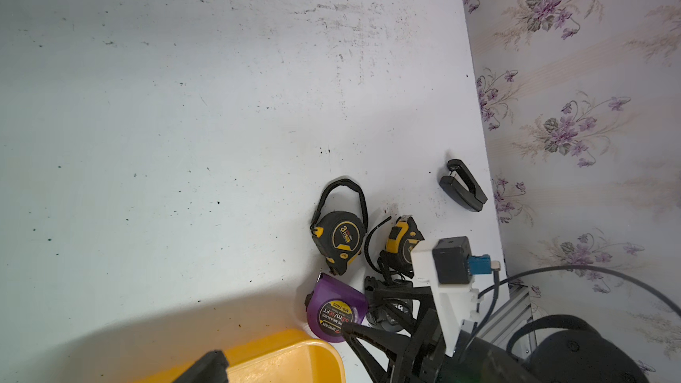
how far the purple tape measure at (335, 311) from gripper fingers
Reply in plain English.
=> The gap is 8.9 inches.
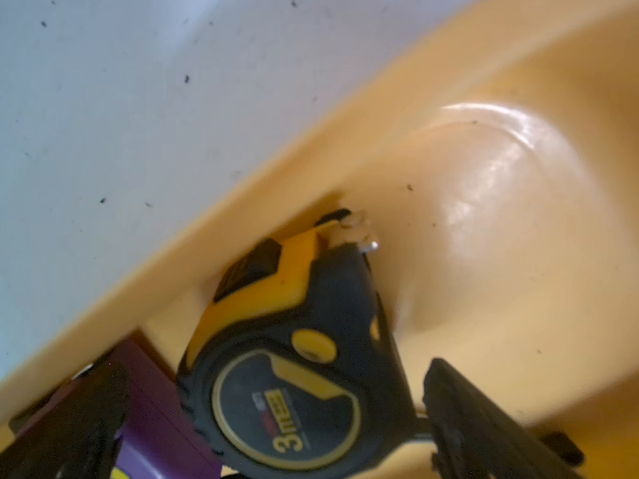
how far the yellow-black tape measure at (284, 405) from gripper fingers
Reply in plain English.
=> The gap is 0.6 inches.
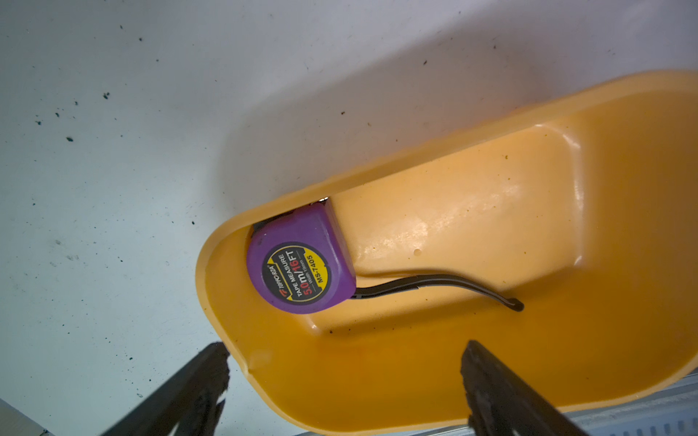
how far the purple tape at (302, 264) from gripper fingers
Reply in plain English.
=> The gap is 2.9 inches.
